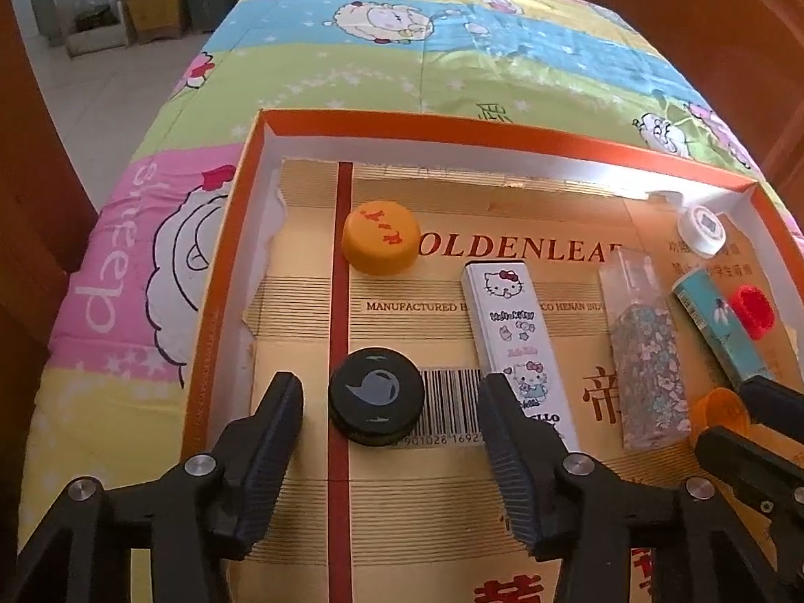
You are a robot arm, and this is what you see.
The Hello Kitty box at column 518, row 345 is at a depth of 136 millimetres.
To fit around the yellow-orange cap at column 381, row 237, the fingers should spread 29 millimetres.
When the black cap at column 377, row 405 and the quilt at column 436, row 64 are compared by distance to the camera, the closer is the black cap.
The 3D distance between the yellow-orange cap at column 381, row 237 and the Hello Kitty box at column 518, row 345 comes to 63 millimetres.
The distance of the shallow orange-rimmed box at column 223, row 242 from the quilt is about 219 millimetres.
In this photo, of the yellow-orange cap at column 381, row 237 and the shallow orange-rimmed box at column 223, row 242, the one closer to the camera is the shallow orange-rimmed box.
